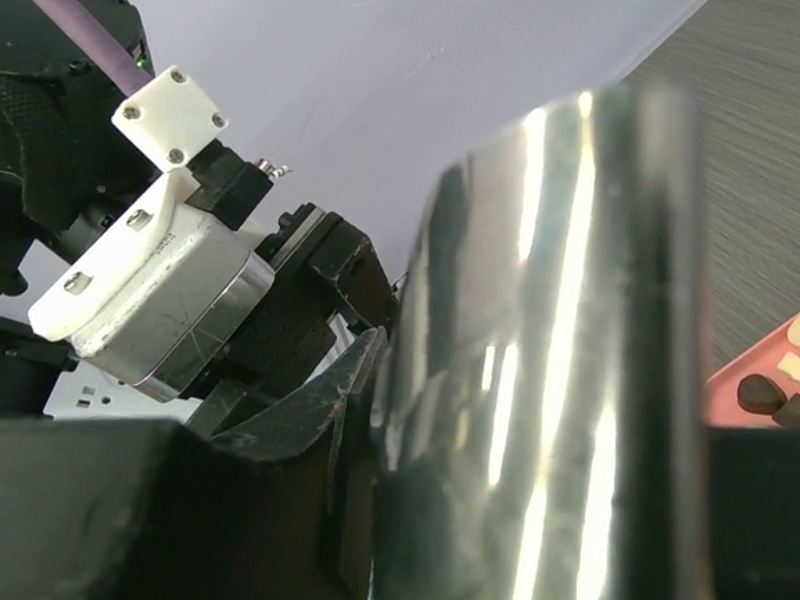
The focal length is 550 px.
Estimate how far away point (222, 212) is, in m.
0.137
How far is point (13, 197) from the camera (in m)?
0.209
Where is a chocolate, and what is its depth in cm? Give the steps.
Pixel: (759, 395)
Edge pixels: (760, 414), (764, 375)
Apparent span = √((764 − 760)² + (414 − 375)²) = 39 px
True span ≈ 2.9 cm
Depth = focal length × true span / apparent span = 550 × 2.9 / 39 = 40.9 cm
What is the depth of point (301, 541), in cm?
6.1
